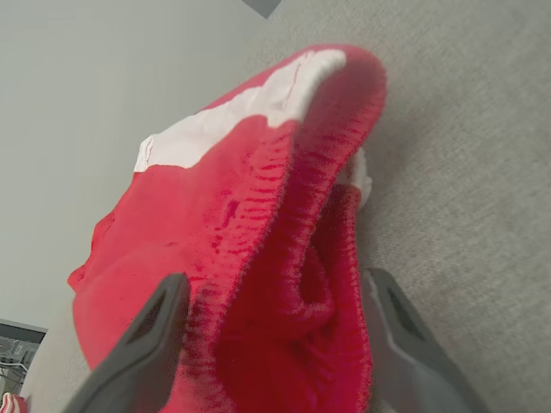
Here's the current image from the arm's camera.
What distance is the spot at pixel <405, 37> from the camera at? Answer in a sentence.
Measured from the camera, the spot at pixel <405, 37> is 149 mm away.
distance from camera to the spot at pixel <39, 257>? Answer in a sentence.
From the viewpoint of this photo, the spot at pixel <39, 257> is 814 mm away.
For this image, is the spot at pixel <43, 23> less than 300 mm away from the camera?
no
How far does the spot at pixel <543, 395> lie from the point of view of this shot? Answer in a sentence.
From the lens, the spot at pixel <543, 395> is about 74 mm away.
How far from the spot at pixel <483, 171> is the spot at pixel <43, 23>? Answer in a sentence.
The segment joining the spot at pixel <43, 23> and the spot at pixel <483, 171> has a length of 601 mm.
